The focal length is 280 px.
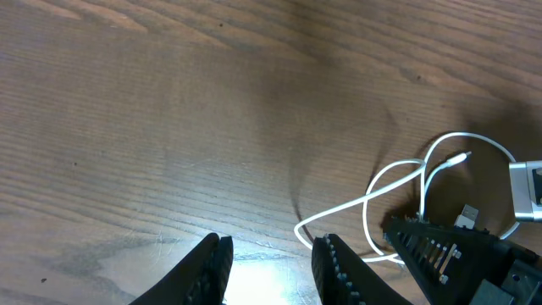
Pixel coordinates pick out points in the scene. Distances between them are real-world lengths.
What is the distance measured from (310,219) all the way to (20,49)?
0.30 metres

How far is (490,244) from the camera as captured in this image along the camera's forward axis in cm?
17.8

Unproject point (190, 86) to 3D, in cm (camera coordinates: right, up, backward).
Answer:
(-7.6, 6.0, -25.1)

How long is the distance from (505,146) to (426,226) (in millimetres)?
135

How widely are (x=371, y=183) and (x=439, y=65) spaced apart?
13.4 cm

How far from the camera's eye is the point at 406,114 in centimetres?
26.3

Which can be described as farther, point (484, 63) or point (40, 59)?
point (484, 63)

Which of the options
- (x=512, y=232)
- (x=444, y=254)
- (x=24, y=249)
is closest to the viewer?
(x=444, y=254)

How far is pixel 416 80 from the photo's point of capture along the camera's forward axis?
0.865ft

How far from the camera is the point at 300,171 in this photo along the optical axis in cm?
25.5

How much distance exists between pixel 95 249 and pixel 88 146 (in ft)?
0.30

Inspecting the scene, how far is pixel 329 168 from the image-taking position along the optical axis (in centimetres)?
25.7

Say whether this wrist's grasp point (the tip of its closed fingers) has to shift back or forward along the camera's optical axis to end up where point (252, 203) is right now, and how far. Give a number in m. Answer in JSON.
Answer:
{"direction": "forward", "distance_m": 0.157}

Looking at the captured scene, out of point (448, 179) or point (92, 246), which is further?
point (448, 179)

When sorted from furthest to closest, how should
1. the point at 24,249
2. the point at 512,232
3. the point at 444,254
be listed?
1. the point at 512,232
2. the point at 24,249
3. the point at 444,254

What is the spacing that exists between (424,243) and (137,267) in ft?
0.81

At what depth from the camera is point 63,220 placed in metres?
0.24

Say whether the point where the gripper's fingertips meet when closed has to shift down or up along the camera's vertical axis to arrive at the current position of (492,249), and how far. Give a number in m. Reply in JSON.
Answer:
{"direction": "down", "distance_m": 0.029}

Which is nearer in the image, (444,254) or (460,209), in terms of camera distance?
(444,254)

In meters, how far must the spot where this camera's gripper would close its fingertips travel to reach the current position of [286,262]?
0.17

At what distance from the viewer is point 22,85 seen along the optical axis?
0.24 meters

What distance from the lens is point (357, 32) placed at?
26.1cm

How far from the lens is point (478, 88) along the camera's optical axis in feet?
0.88

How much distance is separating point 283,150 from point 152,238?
0.14 m

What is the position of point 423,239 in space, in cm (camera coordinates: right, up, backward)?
(11.9, -6.9, -21.7)

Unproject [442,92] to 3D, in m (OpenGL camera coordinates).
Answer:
(0.165, 0.059, -0.265)

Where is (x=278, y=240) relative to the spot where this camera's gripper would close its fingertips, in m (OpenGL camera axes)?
(0.006, -0.047, -0.158)
